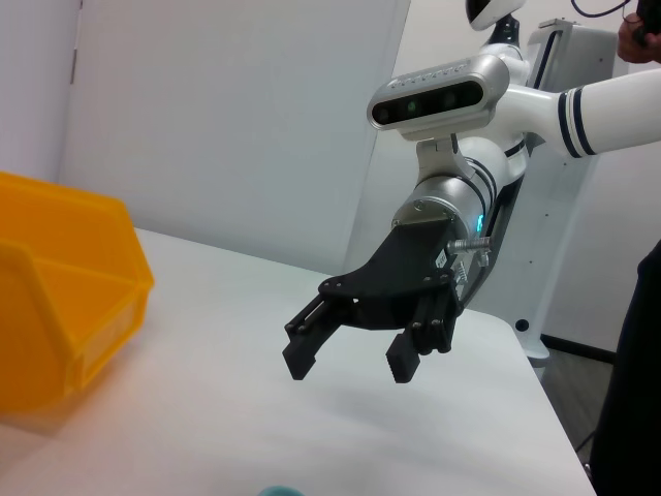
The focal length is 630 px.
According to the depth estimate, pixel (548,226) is 201 centimetres from the camera.
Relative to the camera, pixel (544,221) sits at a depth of 200 centimetres.
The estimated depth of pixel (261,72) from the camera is 79 centimetres.
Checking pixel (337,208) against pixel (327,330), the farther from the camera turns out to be pixel (337,208).
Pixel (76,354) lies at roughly 38 centimetres from the camera.
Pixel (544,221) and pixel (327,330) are 179 centimetres apart.
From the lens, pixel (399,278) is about 36 centimetres away.
